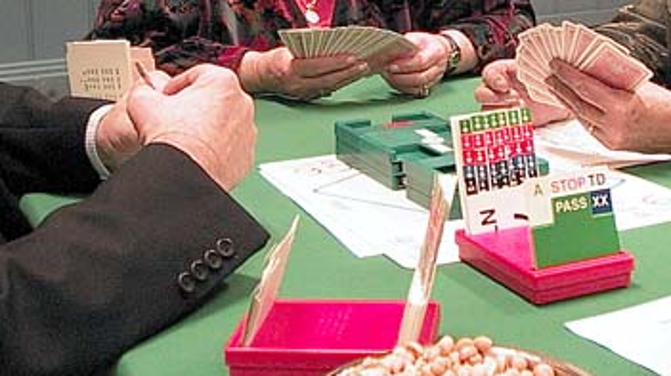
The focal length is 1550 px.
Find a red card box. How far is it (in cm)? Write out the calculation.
Pixel: (318, 338)
Endpoints: (224, 359), (438, 310)
Apparent size = √((438 − 224)² + (359 − 310)²) = 220 px
Physical size ≈ 13.1 cm
Depth = focal length × physical size ÷ apparent size = 1550 × 13.1 ÷ 220 = 92.3 cm
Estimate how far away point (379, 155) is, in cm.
130.1
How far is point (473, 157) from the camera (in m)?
1.045
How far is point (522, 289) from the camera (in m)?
1.013
